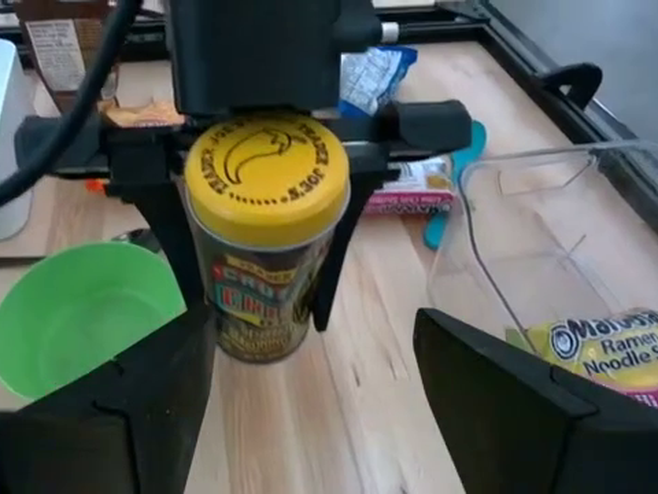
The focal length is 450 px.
how far ahead of the gripper tips is the green bowl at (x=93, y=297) along its axis About 207mm.
Tell me the sideways offset of the yellow-lidded jar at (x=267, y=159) relative to the end effector. Left 13mm.
The green bowl, relative to the gripper: left side or right side? Left.
The yellow-lidded jar — how far ahead of the fingertips along the approach axis? About 37mm.
